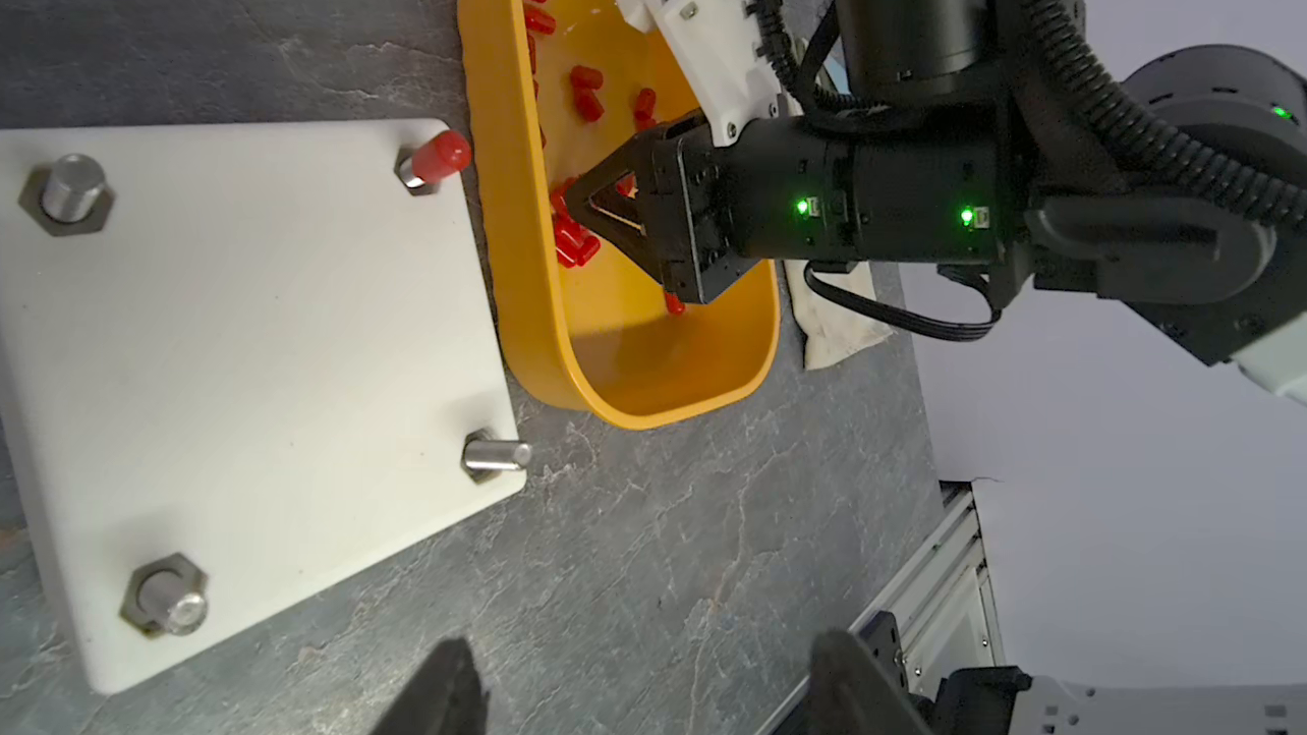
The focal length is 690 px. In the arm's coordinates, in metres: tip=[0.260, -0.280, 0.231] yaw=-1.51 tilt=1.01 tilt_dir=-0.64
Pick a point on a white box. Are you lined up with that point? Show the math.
White box: pixel (240, 375)
Spot straight below the gripper: (324, 589)
Error right in the picture ≈ -0.025 m
Error up in the picture ≈ 0.046 m
Picture right, in the arm's axes = (cos(yaw), sin(yaw)) = (cos(-1.51), sin(-1.51)) = (0.061, -0.998)
Picture up, in the arm's axes = (-sin(yaw), cos(yaw)) = (0.998, 0.061)
Move = error right × picture right + error up × picture up = -0.025 × (0.061, -0.998) + 0.046 × (0.998, 0.061) = (0.044, 0.028) m
Target = tip + move = (0.260, -0.280) + (0.044, 0.028) = (0.304, -0.252) m
Length of the move = √(0.044² + 0.028²) = 0.052 m
Lined up (within 0.02 m)? 0.052 ≥ 0.02, so no
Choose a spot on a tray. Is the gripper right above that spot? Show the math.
Tray: pixel (527, 212)
Spot straight below the gripper: (324, 589)
Error right in the picture ≈ 0.092 m
Error up in the picture ≈ 0.125 m
Picture right, in the arm's axes = (cos(yaw), sin(yaw)) = (cos(-1.51), sin(-1.51)) = (0.061, -0.998)
Picture up, in the arm's axes = (-sin(yaw), cos(yaw)) = (0.998, 0.061)
Move = error right × picture right + error up × picture up = 0.092 × (0.061, -0.998) + 0.125 × (0.998, 0.061) = (0.130, -0.084) m
Target = tip + move = (0.260, -0.280) + (0.130, -0.084) = (0.390, -0.364) m
Length of the move = √(0.130² + (-0.084)²) = 0.155 m
Lined up (within 0.02 m)? 0.155 ≥ 0.02, so no
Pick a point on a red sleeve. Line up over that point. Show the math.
Red sleeve: pixel (437, 158)
Spot straight below the gripper: (324, 589)
Error right in the picture ≈ 0.013 m
Error up in the picture ≈ 0.103 m
Picture right, in the arm's axes = (cos(yaw), sin(yaw)) = (cos(-1.51), sin(-1.51)) = (0.061, -0.998)
Picture up, in the arm's axes = (-sin(yaw), cos(yaw)) = (0.998, 0.061)
Move = error right × picture right + error up × picture up = 0.013 × (0.061, -0.998) + 0.103 × (0.998, 0.061) = (0.104, -0.007) m
Target = tip + move = (0.260, -0.280) + (0.104, -0.007) = (0.364, -0.287) m
Length of the move = √(0.104² + (-0.007)²) = 0.104 m
Lined up before moving (within 0.02 m)? 0.104 ≥ 0.02, so no
